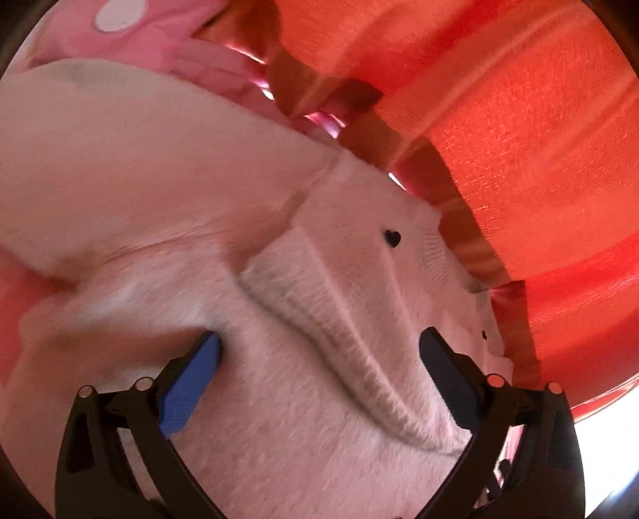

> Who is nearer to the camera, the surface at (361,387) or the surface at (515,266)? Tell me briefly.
The surface at (361,387) sits closer.
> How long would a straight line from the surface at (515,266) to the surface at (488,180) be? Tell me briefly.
They're about 12.9 cm apart.
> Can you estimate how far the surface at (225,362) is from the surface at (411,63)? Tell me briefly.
Somewhere around 26.8 cm.
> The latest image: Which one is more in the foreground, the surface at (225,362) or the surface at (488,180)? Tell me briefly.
The surface at (225,362) sits closer.
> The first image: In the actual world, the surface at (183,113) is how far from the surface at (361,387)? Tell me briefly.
Approximately 20.6 cm.
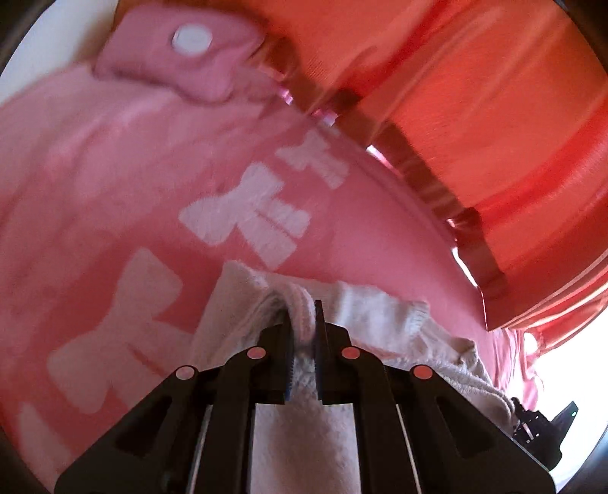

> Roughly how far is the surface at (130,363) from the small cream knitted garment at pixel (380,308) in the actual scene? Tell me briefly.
Estimated: 20.2 cm.
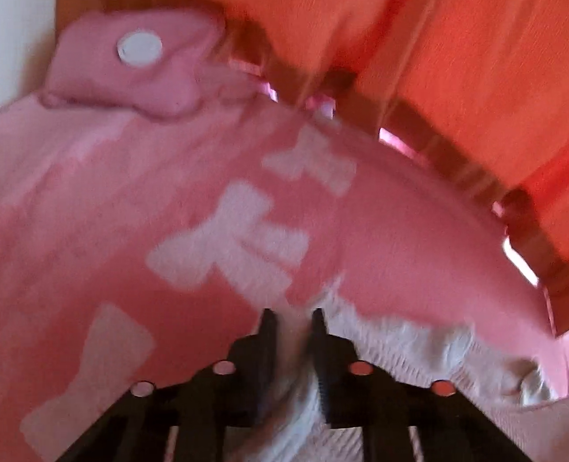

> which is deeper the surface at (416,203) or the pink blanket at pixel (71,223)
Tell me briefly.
It would be the surface at (416,203).
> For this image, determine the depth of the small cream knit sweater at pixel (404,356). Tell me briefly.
It's roughly 15.9 cm from the lens.
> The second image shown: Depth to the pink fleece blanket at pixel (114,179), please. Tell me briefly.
The pink fleece blanket at pixel (114,179) sits about 13.3 cm away.
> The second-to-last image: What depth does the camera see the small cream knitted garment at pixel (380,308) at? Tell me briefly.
Roughly 20.3 cm.
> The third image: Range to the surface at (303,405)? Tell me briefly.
10.6 cm, roughly.
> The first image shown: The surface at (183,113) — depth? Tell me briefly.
Maybe 12.4 cm.
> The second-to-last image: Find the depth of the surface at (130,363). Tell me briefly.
I'd say 9.5 cm.
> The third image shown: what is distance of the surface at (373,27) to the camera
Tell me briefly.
Estimated at 24.9 cm.
